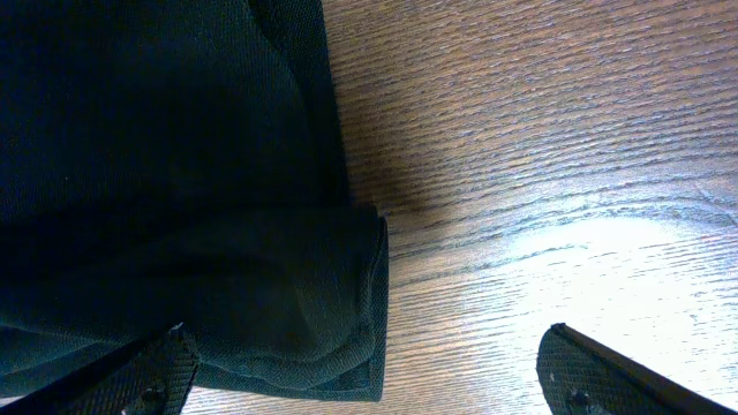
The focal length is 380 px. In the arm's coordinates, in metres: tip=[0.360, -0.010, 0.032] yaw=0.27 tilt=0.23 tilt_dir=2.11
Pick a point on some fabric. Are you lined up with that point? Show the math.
Fabric: pixel (180, 218)
Where the gripper would land: (370, 297)
Offset right in the picture ≈ -0.067 m
Offset up in the picture ≈ 0.023 m
Picture right, in the arm's axes = (cos(yaw), sin(yaw)) = (cos(0.27), sin(0.27)) = (0.964, 0.267)
Picture up, in the arm's axes = (-sin(yaw), cos(yaw)) = (-0.267, 0.964)
Move = offset right × picture right + offset up × picture up = -0.067 × (0.964, 0.267) + 0.023 × (-0.267, 0.964) = (-0.071, 0.004) m
Goal = tip + move = (0.360, -0.010) + (-0.071, 0.004) = (0.289, -0.006) m
Length of the move = √((-0.071)² + 0.004²) = 0.071 m
Lined up (within 0.02 m)? 0.071 ≥ 0.02, so no
